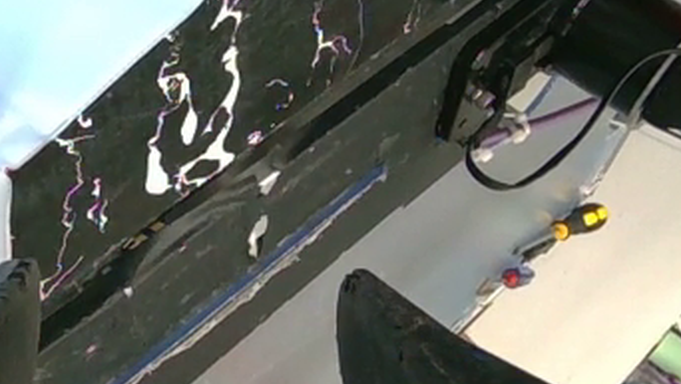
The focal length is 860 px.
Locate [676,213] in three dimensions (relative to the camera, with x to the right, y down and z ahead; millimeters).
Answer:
(1044, 67, 2933)

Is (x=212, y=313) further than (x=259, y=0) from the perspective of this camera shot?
Yes

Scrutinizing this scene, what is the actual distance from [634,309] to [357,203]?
8.129 ft

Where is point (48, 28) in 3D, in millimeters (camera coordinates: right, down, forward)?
(-63, -35, 177)

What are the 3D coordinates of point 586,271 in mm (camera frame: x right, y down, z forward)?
(731, 240, 2776)

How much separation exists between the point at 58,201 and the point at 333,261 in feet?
0.798

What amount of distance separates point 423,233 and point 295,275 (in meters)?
0.161

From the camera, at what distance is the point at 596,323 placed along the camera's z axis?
270.1 centimetres

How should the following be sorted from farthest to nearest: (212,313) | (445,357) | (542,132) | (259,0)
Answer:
1. (542,132)
2. (212,313)
3. (259,0)
4. (445,357)

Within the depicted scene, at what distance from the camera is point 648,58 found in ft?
1.476

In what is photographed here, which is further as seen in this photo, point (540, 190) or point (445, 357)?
point (540, 190)

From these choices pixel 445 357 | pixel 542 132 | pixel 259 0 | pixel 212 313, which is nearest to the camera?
pixel 445 357

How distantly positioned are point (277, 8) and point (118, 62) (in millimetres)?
78

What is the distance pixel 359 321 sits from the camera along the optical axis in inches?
5.01

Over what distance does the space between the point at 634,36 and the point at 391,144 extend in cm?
13.4

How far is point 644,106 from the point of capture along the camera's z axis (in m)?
0.457

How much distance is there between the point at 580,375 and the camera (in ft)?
8.579

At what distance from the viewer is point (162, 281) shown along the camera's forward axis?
1.095 ft

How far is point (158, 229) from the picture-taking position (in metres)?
0.306

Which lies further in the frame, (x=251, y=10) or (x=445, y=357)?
(x=251, y=10)

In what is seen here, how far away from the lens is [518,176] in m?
0.668

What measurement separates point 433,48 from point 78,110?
8.56 inches

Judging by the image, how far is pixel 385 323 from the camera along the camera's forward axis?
115 millimetres
